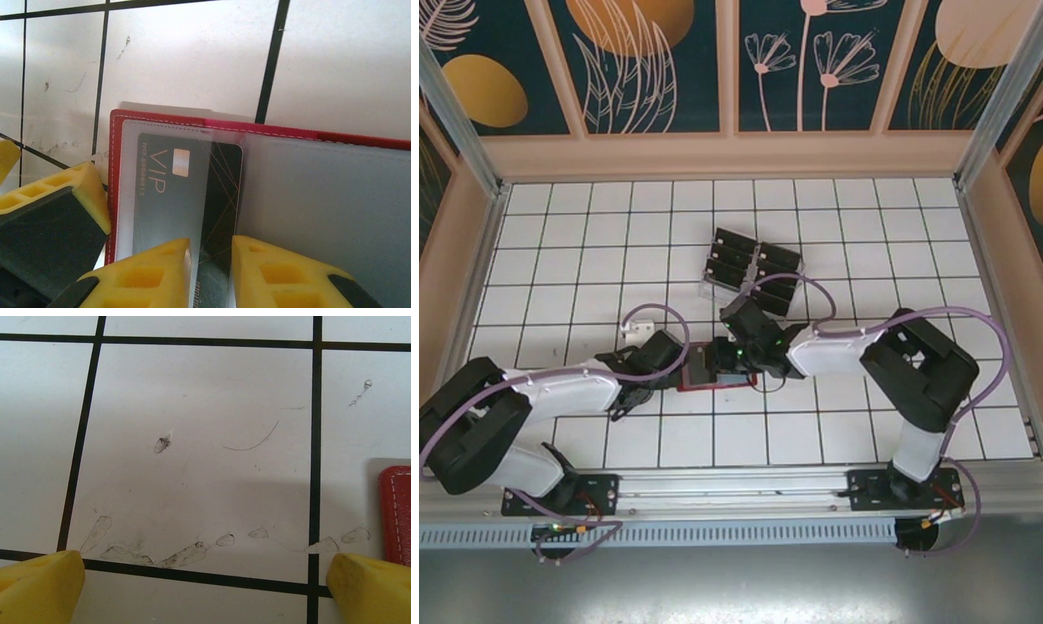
If I wanted my jaws lined up with the black credit card at x=193, y=192, how far would I slide sideways?

Left 0.7 centimetres.

From the tips of the fingers, how far forward along the approach axis is the black credit card at x=193, y=192?

2.2 centimetres.

